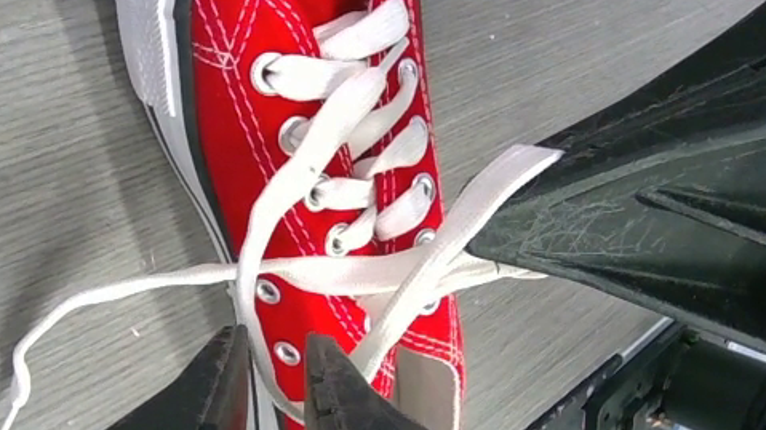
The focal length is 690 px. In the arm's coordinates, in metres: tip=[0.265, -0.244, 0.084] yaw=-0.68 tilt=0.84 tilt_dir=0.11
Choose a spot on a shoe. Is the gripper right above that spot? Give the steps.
Shoe: pixel (267, 0)
Spot straight below the gripper: (152, 278)
Offset right in the picture ≈ 0.017 m
Offset up in the picture ≈ 0.071 m
Picture right, in the arm's axes = (cos(yaw), sin(yaw)) = (cos(-0.68), sin(-0.68)) = (0.778, -0.629)
Picture up, in the arm's axes = (-sin(yaw), cos(yaw)) = (0.629, 0.778)
Move = offset right · picture right + offset up · picture up = 0.017 · (0.778, -0.629) + 0.071 · (0.629, 0.778) = (0.058, 0.045) m
Goal = tip + move = (0.265, -0.244) + (0.058, 0.045) = (0.323, -0.199) m
Length of the move = √(0.058² + 0.045²) = 0.073 m
Lined up (within 0.02 m)? 0.073 ≥ 0.02, so no
